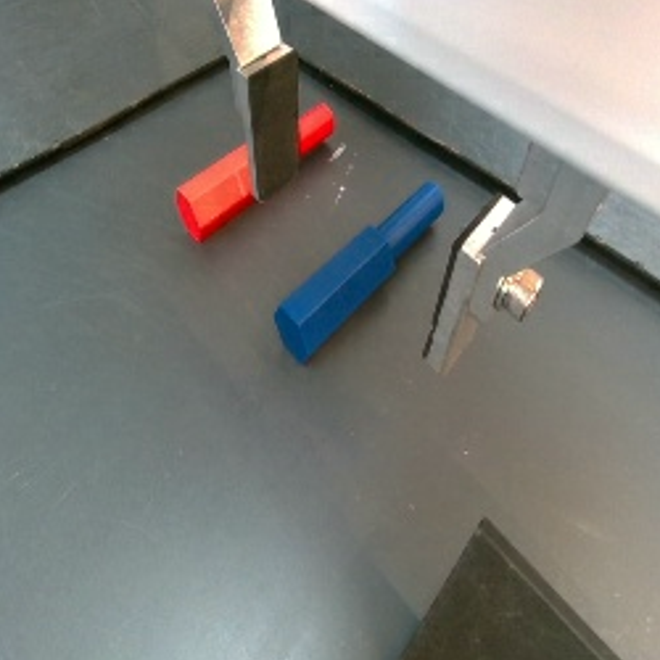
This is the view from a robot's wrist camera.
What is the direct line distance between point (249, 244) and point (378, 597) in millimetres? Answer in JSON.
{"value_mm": 140}
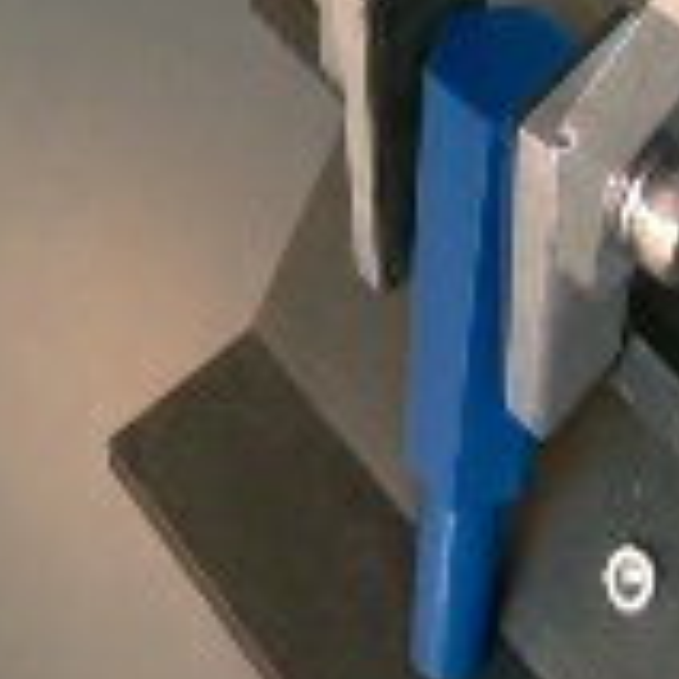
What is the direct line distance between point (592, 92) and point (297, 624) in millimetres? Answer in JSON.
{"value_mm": 116}
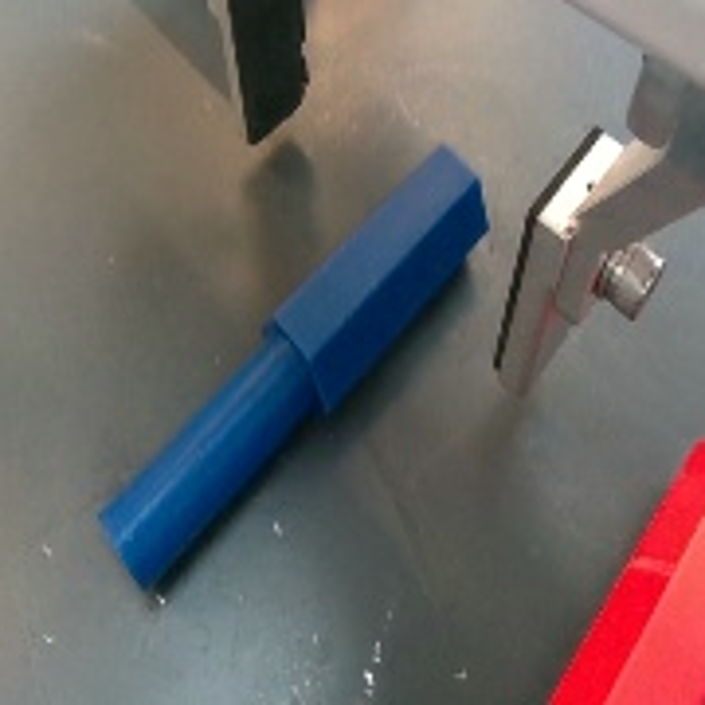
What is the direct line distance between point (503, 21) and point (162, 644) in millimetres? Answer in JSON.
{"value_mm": 171}
